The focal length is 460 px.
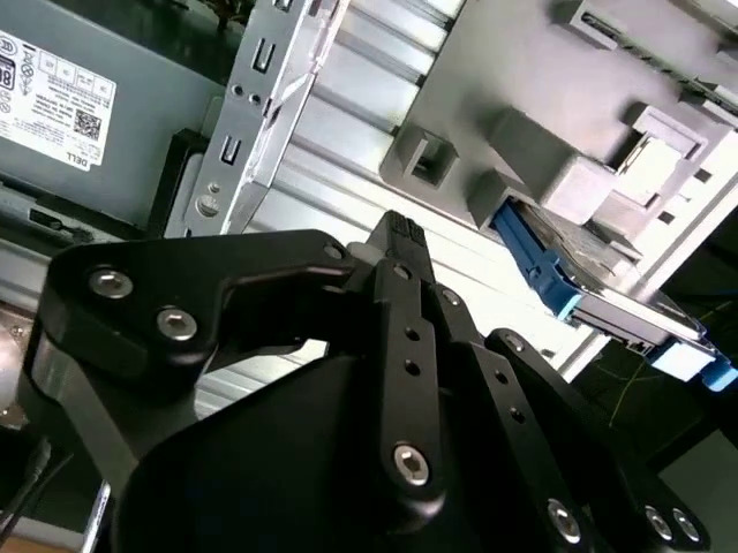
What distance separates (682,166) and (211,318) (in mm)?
387

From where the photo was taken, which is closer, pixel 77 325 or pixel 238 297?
pixel 77 325

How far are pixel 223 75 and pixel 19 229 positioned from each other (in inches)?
4.50

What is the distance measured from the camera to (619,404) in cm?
158.3

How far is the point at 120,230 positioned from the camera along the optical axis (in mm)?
206

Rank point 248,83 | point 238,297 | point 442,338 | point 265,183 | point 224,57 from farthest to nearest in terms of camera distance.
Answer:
point 265,183
point 224,57
point 248,83
point 442,338
point 238,297

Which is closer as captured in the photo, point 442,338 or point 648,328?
point 442,338

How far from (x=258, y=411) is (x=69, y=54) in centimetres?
18.1

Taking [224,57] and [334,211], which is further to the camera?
[334,211]

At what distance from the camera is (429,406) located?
0.08 m

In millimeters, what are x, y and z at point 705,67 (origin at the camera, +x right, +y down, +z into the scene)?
(232, -142, 310)

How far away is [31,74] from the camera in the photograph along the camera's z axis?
7.10 inches

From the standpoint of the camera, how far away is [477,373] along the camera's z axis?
9.5cm

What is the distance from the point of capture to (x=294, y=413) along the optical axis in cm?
7.4

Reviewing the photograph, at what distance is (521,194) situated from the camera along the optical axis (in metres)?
0.32

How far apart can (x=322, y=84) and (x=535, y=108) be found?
15.5 cm

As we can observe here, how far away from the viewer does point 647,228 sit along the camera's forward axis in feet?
1.25

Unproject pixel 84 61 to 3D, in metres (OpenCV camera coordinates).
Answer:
(-0.111, -0.084, 0.178)

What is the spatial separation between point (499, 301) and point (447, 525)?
1.209ft

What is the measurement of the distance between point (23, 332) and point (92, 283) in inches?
18.03

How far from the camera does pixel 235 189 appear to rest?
187 millimetres

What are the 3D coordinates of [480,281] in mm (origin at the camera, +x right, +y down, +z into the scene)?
(101, 7, 408)

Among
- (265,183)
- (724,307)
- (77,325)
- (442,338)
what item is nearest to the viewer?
(77,325)
